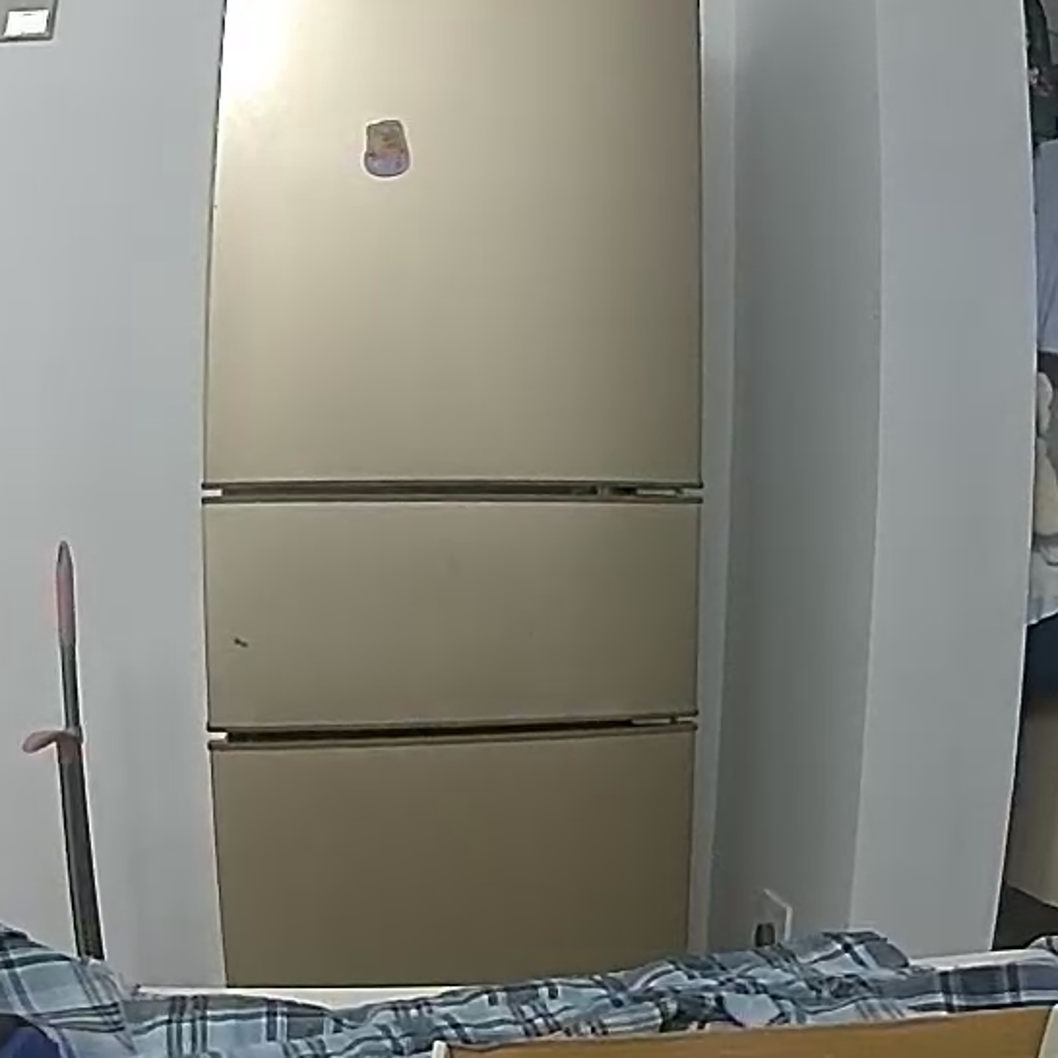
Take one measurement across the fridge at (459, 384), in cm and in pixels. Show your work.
True size ≈ 51.2 cm
Endpoints: (208, 384), (698, 384)
Size in pixels = 698 - 208 = 490 px
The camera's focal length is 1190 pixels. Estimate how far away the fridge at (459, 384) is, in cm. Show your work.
Depth = focal length * true size / size in pixels = 1190 * 51.2 / 490 = 124.3 cm
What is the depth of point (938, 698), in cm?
147.1
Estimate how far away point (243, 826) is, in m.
1.198
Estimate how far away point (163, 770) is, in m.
1.648
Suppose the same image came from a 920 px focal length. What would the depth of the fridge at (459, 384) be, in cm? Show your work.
Depth = focal length * true size / size in pixels = 920 * 51.2 / 490 = 96.1 cm
